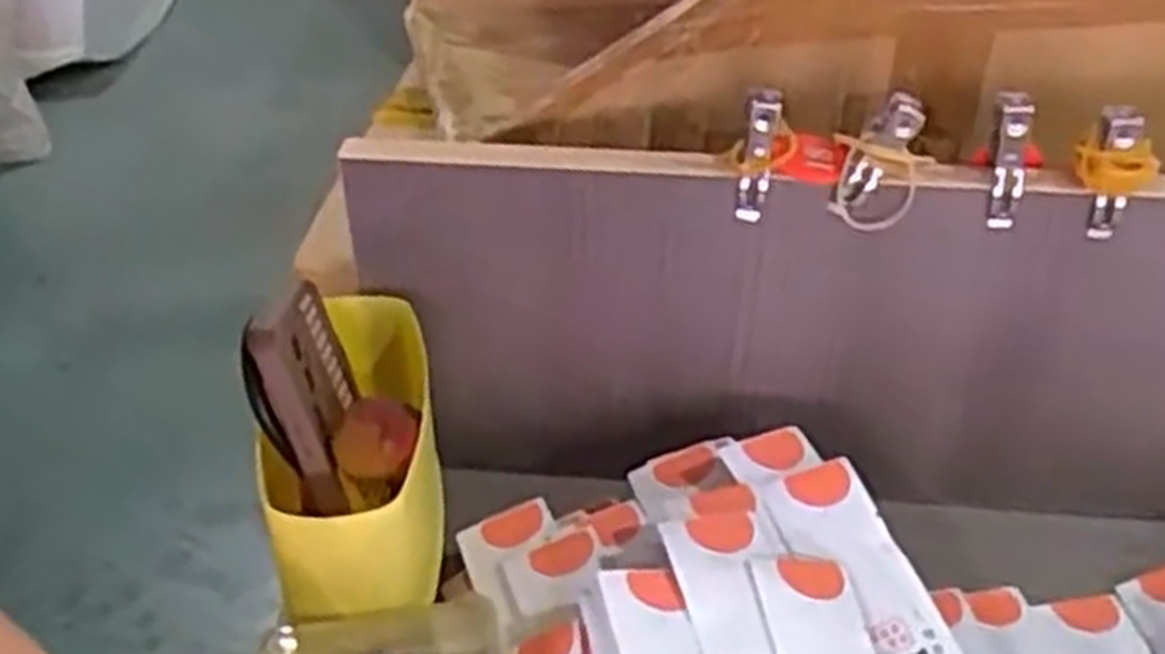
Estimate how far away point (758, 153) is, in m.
0.536
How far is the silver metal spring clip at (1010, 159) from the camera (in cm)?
53.0
